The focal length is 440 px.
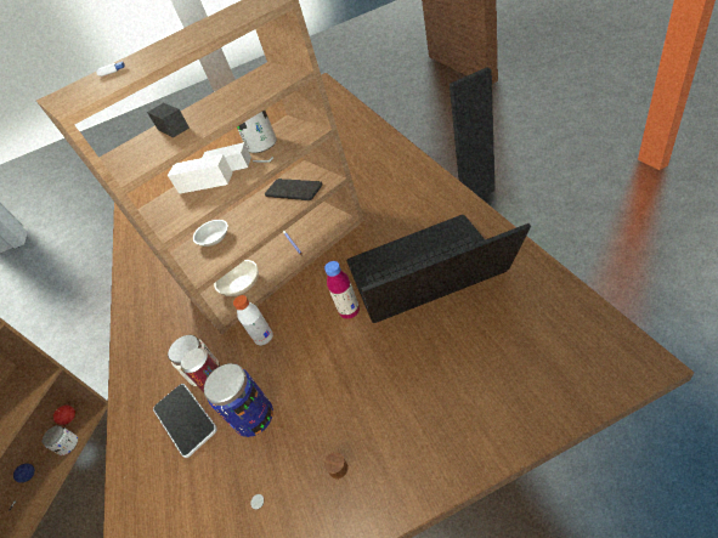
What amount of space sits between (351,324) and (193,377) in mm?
334

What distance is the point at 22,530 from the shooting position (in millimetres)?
1536

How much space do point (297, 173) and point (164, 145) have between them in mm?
393

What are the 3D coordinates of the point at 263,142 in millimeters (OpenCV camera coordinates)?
(-216, -284, 986)

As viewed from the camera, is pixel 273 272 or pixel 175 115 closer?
pixel 175 115

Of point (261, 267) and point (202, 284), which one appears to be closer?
point (202, 284)

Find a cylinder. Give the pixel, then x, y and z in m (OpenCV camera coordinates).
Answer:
(335, 465), at (-0.039, 0.324, 0.734)

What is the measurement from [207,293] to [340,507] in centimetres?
63.1

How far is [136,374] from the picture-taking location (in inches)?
39.70

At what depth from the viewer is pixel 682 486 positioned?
1204 mm

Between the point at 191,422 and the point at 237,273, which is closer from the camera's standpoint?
the point at 191,422

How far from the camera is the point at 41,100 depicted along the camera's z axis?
753mm

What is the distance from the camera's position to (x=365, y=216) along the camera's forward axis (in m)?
1.210

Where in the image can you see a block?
[201, 174]

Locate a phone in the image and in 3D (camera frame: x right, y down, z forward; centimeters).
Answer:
(185,420), at (-34.8, 30.3, 88.2)

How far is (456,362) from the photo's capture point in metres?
0.842

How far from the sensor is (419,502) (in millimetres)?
691

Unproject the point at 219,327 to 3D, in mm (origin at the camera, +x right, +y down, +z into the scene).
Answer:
(-323, 134, 1017)

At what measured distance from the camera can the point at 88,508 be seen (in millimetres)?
1549

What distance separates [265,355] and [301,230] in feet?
1.276
